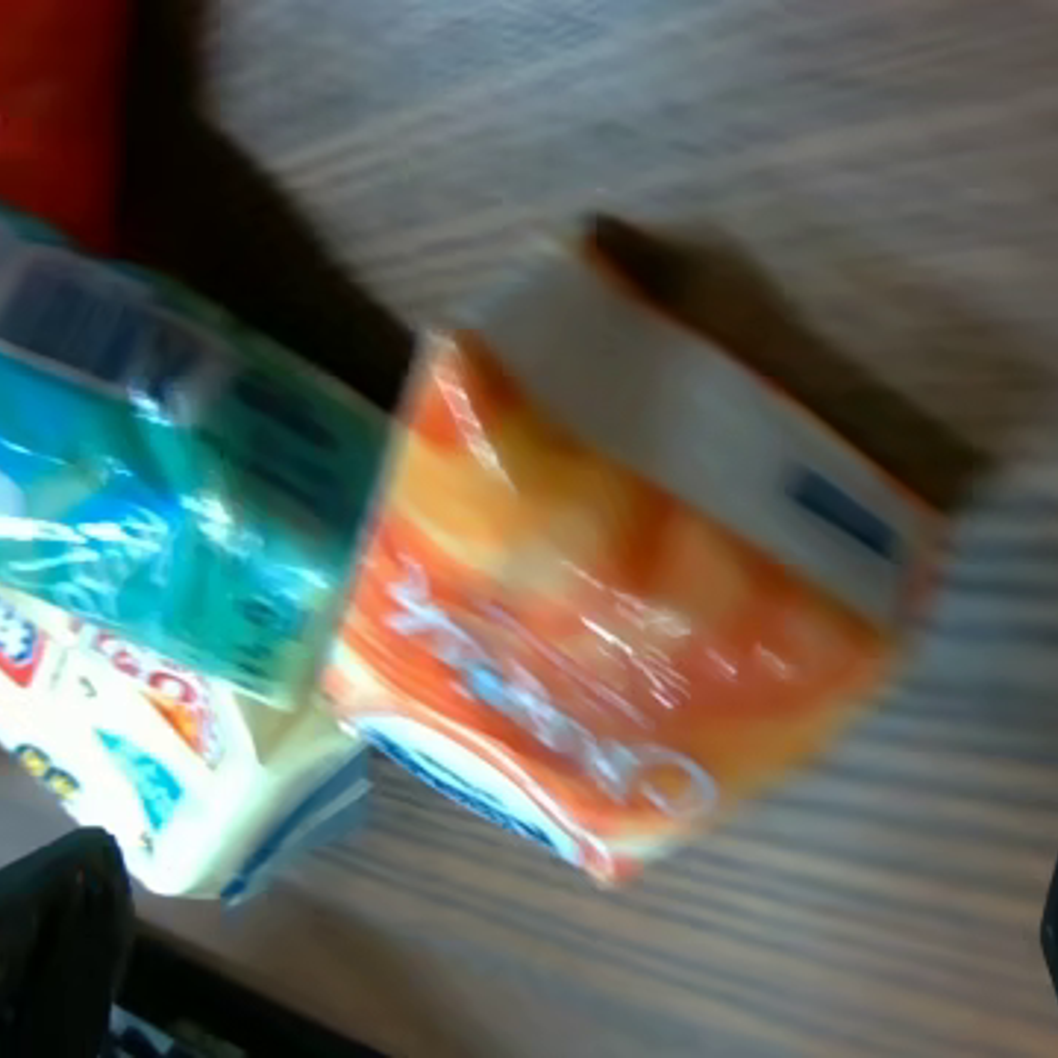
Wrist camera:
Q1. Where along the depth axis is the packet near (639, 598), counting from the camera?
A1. about 88 millimetres

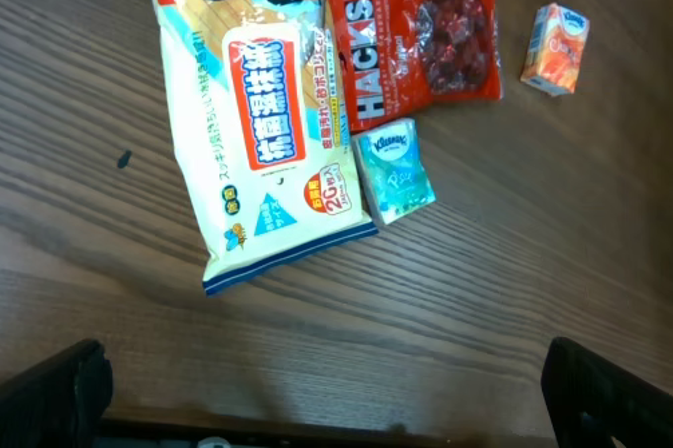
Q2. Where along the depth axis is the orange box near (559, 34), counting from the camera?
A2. about 410 millimetres

